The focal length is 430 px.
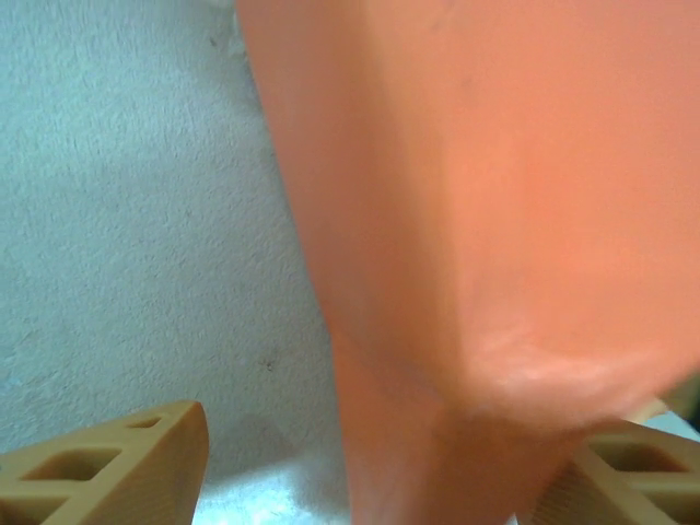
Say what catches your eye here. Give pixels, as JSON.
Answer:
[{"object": "paper", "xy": [492, 219]}]

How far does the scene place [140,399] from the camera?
100 mm

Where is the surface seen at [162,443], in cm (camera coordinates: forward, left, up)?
(7.4, 3.2, -3.2)

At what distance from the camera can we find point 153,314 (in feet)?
0.333

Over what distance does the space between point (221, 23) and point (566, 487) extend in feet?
0.401

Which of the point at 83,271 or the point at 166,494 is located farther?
the point at 83,271

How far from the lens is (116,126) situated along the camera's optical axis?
0.326 feet

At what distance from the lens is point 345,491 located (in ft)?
0.374

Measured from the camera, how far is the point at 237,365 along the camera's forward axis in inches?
4.20

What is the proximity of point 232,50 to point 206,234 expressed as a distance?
47mm

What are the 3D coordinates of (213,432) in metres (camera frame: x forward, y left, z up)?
(0.105, 0.033, -0.043)

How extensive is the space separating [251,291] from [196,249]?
0.017 meters

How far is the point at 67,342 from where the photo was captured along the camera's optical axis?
0.096 meters

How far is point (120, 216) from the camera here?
10.0 cm

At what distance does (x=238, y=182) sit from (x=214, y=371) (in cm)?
4.7

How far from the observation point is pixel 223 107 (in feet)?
0.348

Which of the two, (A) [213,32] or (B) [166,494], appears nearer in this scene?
(B) [166,494]
